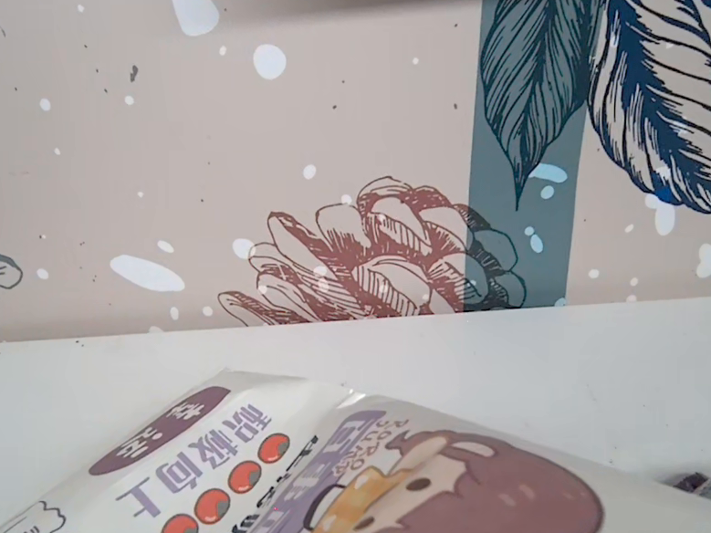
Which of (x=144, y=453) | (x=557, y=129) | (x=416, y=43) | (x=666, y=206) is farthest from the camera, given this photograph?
(x=666, y=206)

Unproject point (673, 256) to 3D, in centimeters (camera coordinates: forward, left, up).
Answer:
(56.5, -26.4, 0.3)

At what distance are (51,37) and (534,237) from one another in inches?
15.96

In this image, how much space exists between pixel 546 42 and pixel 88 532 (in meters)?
0.441

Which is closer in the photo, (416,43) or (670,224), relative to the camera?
(416,43)

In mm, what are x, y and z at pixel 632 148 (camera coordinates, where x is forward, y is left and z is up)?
(525, -209, 80)

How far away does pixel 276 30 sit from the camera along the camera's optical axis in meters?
0.466

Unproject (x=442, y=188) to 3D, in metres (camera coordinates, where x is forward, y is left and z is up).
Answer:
(0.526, -0.067, 0.055)

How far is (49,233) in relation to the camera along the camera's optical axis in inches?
20.19

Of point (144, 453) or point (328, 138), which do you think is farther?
point (328, 138)

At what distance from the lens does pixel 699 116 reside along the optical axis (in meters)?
0.519

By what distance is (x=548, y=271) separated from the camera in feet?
1.847

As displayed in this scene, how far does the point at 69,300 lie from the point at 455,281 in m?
0.349

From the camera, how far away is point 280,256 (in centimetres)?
54.0

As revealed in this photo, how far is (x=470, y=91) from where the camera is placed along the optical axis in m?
0.497

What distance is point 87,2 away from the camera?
0.445 m

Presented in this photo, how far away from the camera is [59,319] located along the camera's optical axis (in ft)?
1.794

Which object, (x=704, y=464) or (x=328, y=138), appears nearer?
(x=704, y=464)

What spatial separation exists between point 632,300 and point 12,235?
0.545m

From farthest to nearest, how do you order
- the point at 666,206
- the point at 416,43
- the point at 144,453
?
1. the point at 666,206
2. the point at 416,43
3. the point at 144,453

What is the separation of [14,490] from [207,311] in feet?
0.726

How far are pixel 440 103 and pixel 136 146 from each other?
0.778 feet

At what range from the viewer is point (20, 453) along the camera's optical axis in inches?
16.44
